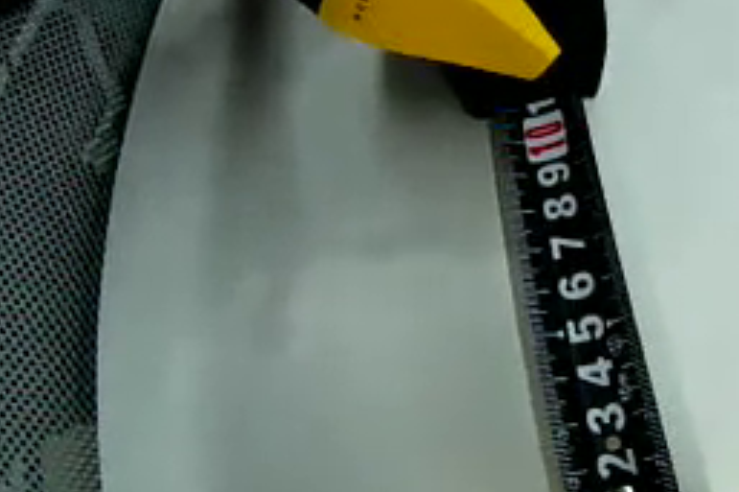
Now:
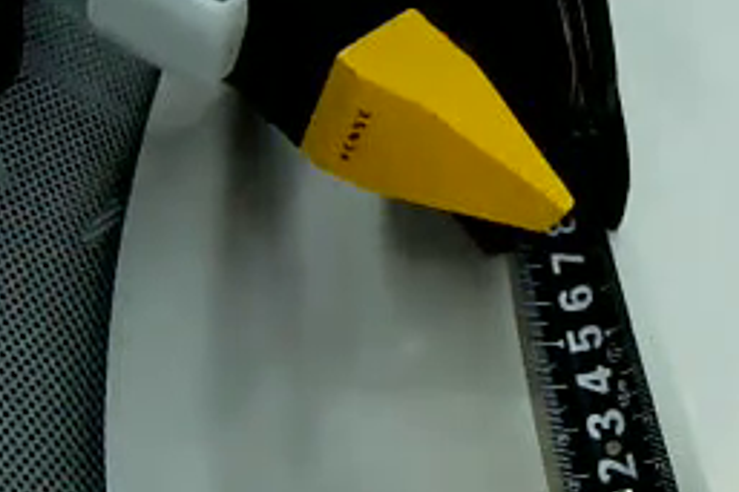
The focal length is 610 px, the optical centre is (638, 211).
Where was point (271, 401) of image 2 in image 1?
[262, 280]
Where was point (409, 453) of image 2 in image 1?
[392, 324]
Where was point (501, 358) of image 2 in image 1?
[484, 232]
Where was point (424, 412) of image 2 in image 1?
[408, 285]
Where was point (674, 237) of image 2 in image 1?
[654, 124]
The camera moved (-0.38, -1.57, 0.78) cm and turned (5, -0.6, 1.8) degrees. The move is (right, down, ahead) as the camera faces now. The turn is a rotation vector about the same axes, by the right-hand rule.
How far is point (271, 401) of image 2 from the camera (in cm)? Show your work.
In image 1: (262, 280)
Lens distortion: too large to triangulate
Estimated depth ≈ 13.5 cm
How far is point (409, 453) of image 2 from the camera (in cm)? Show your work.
In image 1: (392, 324)
Lens distortion: too large to triangulate
Estimated depth ≈ 13.0 cm
